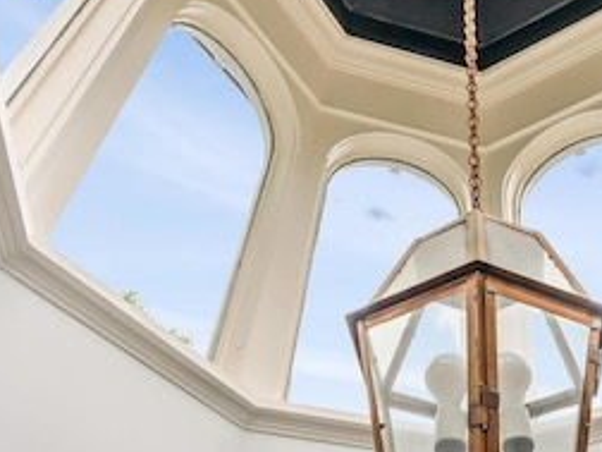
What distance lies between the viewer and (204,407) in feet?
8.71

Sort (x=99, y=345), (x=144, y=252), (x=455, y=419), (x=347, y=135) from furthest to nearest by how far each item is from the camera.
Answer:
(x=347, y=135), (x=144, y=252), (x=99, y=345), (x=455, y=419)

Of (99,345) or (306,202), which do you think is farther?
(306,202)

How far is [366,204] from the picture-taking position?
11.9 ft

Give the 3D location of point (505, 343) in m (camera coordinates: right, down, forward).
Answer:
(0.31, 0.18, 1.31)

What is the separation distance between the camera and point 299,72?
3.57 meters

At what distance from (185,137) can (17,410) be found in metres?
1.34

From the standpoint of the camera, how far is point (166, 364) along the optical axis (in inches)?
99.6

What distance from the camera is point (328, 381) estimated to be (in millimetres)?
3115

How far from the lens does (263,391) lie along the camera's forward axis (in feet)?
9.87

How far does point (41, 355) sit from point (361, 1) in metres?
2.01

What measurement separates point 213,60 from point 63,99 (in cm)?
95

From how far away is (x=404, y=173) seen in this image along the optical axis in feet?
12.3

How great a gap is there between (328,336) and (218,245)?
51 centimetres

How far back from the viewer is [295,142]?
350 centimetres

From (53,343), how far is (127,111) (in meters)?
1.03

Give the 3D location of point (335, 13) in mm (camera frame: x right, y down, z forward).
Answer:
(150, -827, 3580)

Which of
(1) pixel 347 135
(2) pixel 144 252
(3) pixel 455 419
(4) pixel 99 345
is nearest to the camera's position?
(3) pixel 455 419

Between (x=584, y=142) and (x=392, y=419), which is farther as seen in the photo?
(x=584, y=142)

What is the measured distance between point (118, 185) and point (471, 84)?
62.1 inches

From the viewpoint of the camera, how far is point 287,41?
3.52 m

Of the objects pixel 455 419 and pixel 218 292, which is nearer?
pixel 455 419

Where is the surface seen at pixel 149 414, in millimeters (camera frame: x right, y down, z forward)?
(-417, 531, 2512)
